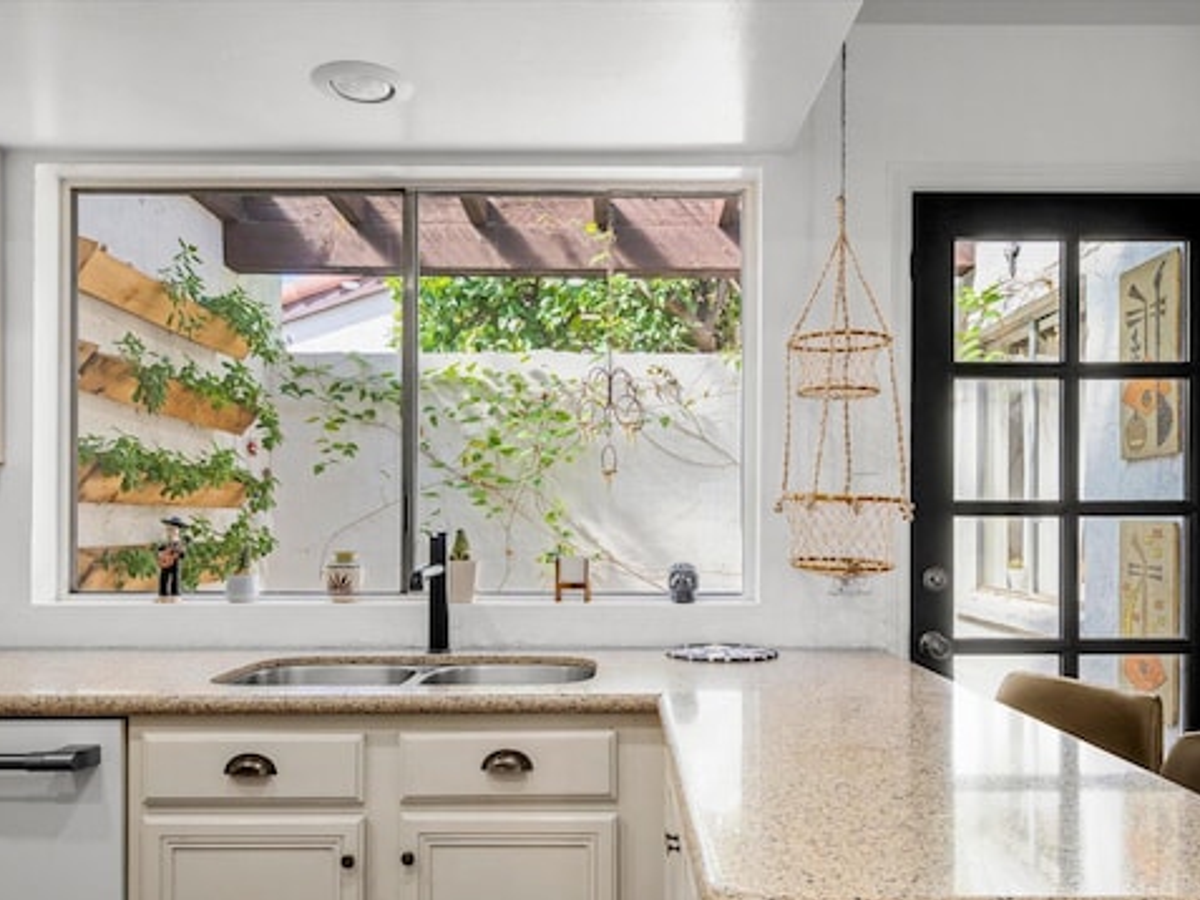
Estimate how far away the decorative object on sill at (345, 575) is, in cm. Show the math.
Edges: (343, 550), (343, 601)
Real size ≈ 13.9 cm
Size in the image = 601 - 550 = 51 px
Focal length ≈ 930 px
Depth = focal length × real size / size in the image = 930 × 13.9 / 51 = 253.5 cm
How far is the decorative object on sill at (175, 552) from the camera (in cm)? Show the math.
Edges: (176, 515), (165, 599)
Real size ≈ 23.4 cm
Size in the image = √((176 - 165)² + (599 - 515)²) = 85 px
Depth = focal length × real size / size in the image = 930 × 23.4 / 85 = 256.0 cm
